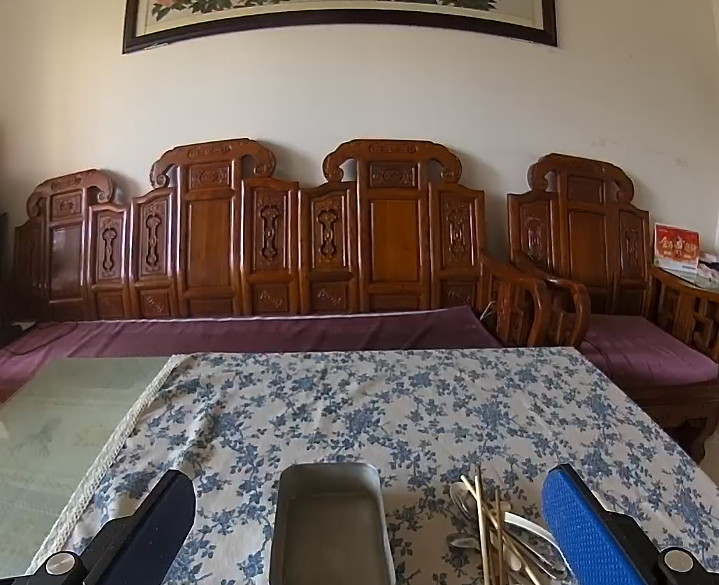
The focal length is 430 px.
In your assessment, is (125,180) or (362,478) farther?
(125,180)

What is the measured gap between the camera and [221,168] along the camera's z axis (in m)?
1.567

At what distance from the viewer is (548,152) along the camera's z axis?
1600 millimetres

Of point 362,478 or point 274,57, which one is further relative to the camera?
point 274,57

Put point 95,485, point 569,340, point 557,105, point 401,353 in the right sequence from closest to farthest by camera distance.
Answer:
point 95,485 < point 401,353 < point 569,340 < point 557,105

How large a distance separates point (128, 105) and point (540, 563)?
1.983 m

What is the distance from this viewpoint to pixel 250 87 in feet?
5.028

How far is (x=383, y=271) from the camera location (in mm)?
1602

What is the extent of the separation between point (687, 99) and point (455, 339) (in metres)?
1.750

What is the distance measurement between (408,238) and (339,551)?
4.239ft

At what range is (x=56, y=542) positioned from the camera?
15.06 inches

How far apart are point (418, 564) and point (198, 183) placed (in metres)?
1.545

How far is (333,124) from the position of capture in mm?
1580

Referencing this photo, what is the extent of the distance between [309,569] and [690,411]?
135.4 cm

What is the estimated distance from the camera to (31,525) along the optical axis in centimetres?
39.9

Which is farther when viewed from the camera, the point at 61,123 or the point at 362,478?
the point at 61,123

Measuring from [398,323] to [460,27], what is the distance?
1.212 meters

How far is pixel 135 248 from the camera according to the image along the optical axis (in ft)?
5.198

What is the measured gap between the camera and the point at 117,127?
1539mm

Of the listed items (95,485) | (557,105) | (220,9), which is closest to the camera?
(95,485)

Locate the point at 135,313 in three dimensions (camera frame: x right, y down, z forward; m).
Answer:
(-0.912, 0.060, 1.588)

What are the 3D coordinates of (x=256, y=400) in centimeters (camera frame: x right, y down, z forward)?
(-19.2, 19.5, 75.8)

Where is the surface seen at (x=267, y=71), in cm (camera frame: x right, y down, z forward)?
(-36.1, -88.4, 151.6)
